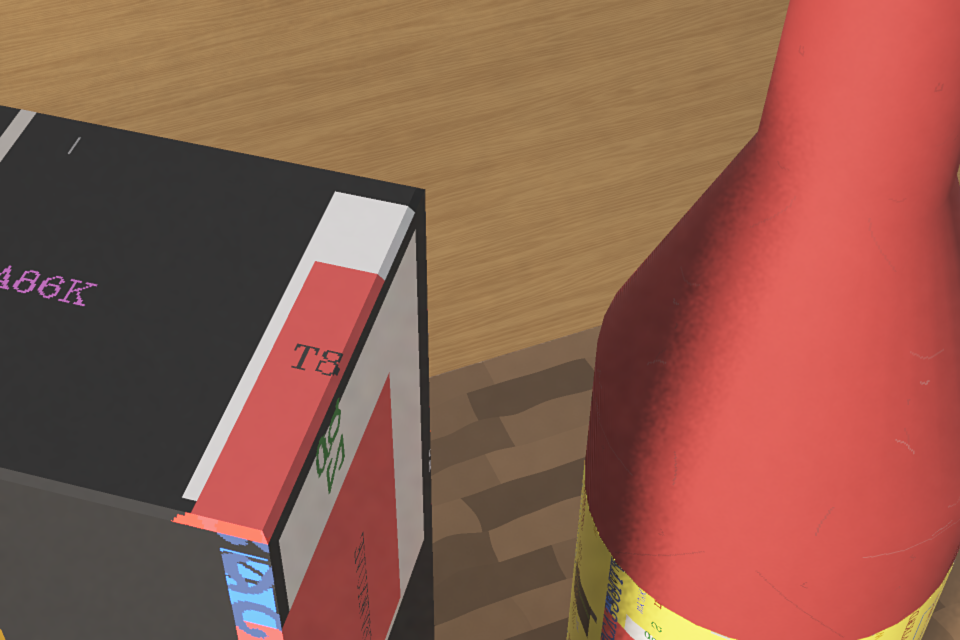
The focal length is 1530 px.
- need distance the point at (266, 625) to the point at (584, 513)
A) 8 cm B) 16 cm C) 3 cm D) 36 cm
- B
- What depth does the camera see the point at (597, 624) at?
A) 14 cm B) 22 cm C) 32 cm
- C
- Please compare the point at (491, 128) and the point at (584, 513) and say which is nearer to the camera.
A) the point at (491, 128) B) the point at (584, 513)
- B
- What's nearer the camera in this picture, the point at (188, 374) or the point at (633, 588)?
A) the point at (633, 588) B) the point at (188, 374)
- B
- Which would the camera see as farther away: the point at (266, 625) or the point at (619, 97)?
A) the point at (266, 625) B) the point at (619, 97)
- B
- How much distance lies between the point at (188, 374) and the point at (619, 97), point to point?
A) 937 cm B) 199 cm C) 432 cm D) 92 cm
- B
